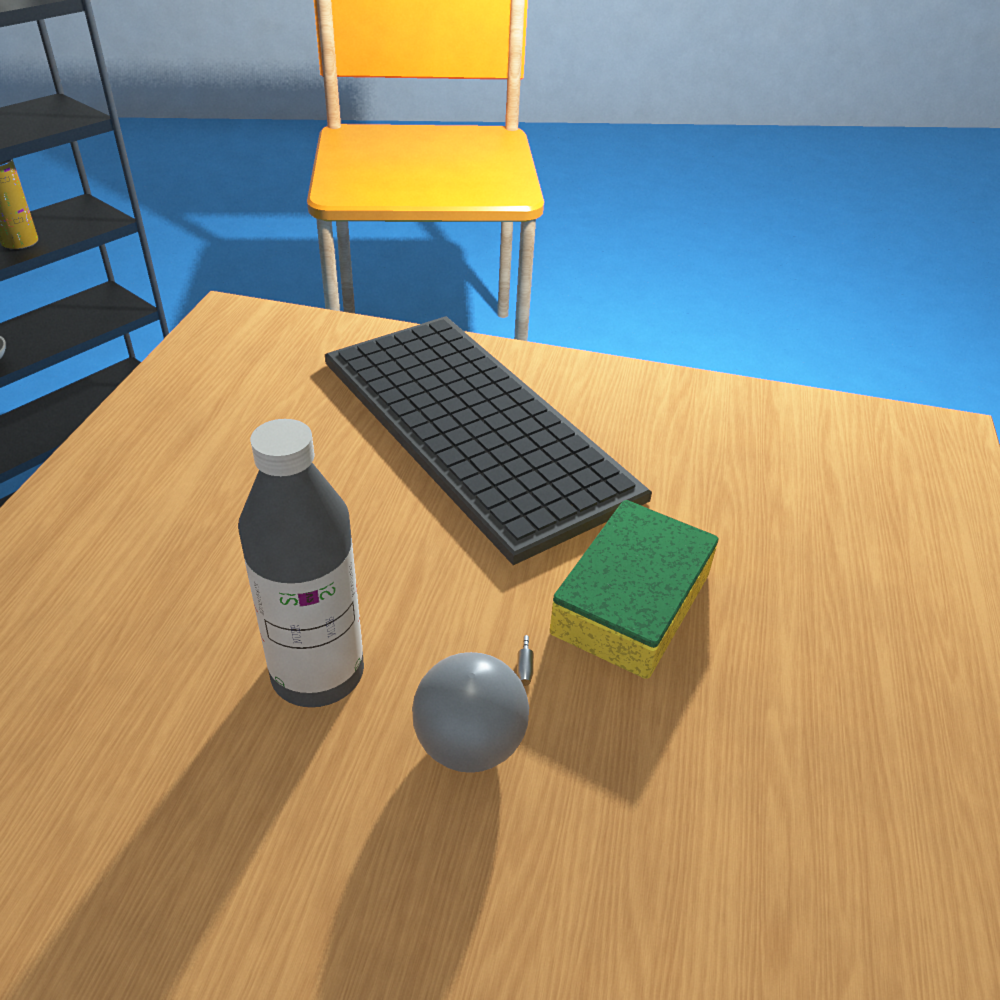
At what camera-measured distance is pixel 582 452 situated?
72.3cm

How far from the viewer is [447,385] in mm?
790

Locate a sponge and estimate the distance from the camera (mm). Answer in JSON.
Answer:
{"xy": [633, 587], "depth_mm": 588}

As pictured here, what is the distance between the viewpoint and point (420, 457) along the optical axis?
2.362ft

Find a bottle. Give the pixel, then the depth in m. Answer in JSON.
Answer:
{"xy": [301, 570], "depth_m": 0.475}

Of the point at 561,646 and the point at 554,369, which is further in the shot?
the point at 554,369

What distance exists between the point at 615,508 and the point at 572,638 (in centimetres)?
12.9

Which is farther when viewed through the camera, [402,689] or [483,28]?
[483,28]

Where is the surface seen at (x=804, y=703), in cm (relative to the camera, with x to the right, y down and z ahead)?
(19.2, 12.8, 57.1)

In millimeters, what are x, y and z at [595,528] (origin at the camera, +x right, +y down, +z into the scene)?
(72, 21, 683)

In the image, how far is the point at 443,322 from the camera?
0.861 meters

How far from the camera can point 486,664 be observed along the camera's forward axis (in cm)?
50.4

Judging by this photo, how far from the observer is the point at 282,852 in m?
0.486

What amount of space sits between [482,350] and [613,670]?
0.362 metres

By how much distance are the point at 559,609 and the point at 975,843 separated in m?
0.268

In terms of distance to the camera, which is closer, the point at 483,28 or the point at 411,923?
the point at 411,923

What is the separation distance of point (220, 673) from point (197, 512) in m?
0.156

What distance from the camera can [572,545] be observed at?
2.193 ft

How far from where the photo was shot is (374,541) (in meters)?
0.664
